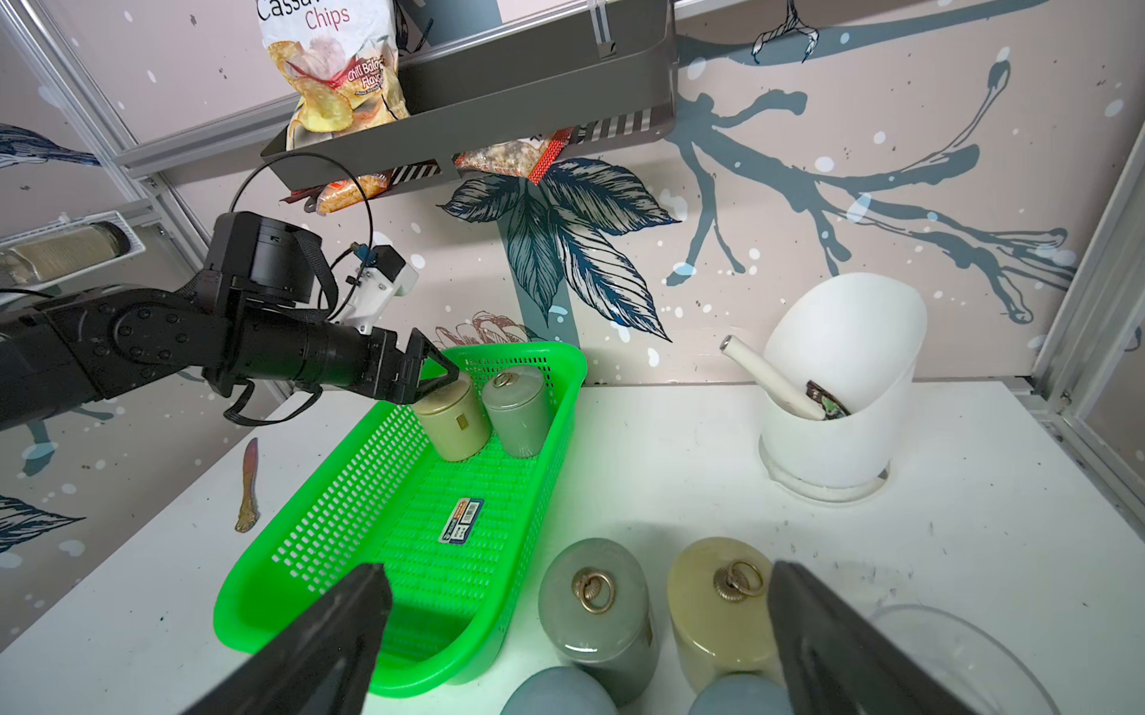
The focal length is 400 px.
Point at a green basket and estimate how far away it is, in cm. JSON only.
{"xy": [371, 510], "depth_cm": 47.7}
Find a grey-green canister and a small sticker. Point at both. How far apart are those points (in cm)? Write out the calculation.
Grey-green canister: at (514, 395), depth: about 47.7 cm
Small sticker: at (455, 534), depth: about 44.7 cm
Offset in the image plane: about 15.5 cm
Depth offset = 47.7 - 44.7 = 3.0 cm
Distance = sqrt(offset in the image plane^2 + depth offset^2) = sqrt(15.5^2 + 3.0^2) = 15.8 cm
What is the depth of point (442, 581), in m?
0.408
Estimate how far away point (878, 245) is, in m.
0.475
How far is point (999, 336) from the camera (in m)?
0.482
